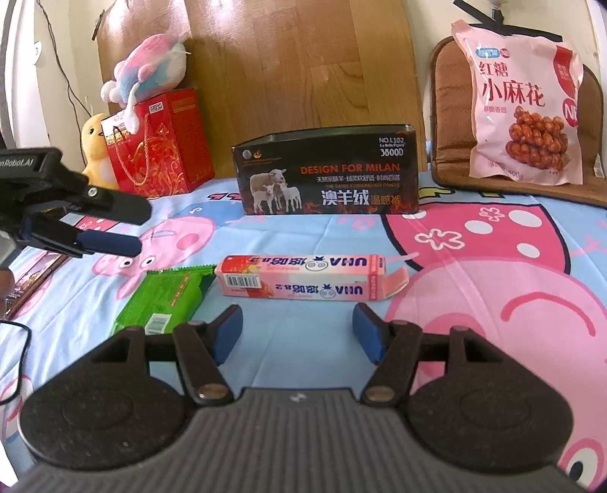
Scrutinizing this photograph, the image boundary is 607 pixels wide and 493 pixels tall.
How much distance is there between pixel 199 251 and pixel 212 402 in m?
0.232

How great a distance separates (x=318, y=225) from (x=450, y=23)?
1.340ft

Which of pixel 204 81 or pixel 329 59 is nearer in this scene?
pixel 329 59

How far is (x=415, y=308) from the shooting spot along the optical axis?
0.159 metres

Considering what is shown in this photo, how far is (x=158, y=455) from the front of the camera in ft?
0.114

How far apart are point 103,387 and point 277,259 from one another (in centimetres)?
15.0

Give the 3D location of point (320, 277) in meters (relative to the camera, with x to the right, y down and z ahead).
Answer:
(0.015, 0.021, 0.175)

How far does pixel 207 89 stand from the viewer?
48.9 cm

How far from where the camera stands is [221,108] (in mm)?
501

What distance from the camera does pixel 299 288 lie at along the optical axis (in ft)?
0.599

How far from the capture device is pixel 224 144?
1.769ft

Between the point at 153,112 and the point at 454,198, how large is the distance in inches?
19.46

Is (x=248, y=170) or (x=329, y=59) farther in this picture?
(x=329, y=59)

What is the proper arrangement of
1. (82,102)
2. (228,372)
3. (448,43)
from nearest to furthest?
(228,372) < (448,43) < (82,102)

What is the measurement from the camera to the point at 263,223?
304 millimetres

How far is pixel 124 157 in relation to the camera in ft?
1.592

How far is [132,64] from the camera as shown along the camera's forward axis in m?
0.362

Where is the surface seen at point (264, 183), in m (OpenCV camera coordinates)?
(-0.036, -0.066, 0.308)

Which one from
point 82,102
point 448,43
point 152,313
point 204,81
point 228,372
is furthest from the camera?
point 82,102

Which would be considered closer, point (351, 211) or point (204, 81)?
point (351, 211)

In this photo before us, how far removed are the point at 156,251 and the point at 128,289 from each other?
2.65 inches

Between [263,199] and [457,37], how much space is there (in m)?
0.359

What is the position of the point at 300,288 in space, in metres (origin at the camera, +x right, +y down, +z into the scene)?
(0.002, 0.029, 0.182)
